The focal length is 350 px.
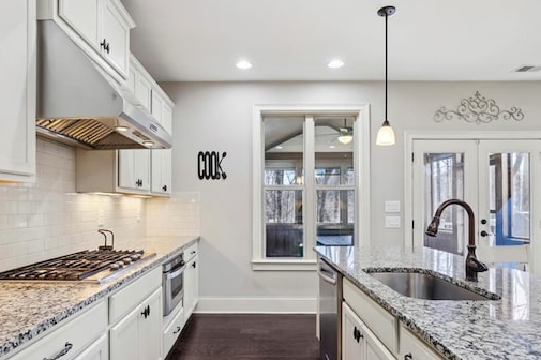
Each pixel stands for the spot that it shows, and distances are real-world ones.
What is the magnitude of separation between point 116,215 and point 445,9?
3210 millimetres

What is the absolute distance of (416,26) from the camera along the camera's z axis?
309cm

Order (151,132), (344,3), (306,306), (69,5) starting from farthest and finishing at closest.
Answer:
(306,306)
(344,3)
(151,132)
(69,5)

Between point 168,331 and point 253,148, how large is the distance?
229cm

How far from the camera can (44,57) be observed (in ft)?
5.23

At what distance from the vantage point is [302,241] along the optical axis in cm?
434

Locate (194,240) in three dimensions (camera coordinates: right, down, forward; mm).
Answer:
(-837, 663, 3755)

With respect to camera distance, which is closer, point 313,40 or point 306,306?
point 313,40

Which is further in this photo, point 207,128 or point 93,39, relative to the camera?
point 207,128

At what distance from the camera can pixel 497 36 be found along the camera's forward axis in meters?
3.35

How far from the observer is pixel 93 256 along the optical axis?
2.20 metres

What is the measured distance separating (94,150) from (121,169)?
0.23 meters

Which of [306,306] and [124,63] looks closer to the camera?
[124,63]

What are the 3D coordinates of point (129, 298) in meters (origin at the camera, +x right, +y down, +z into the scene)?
(-0.76, 0.64, 1.80)

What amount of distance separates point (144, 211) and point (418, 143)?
3343 mm

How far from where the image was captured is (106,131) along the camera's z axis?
220 centimetres

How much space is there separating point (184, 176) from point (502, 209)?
3.82 meters

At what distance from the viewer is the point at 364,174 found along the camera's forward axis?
426 centimetres

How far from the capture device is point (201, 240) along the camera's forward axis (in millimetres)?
4113

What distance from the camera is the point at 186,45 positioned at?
3.27m

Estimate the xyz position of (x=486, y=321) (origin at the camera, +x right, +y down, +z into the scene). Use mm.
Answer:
(667, 442, 1119)

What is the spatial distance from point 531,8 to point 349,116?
1.92 meters

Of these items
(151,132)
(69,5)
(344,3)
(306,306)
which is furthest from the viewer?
(306,306)
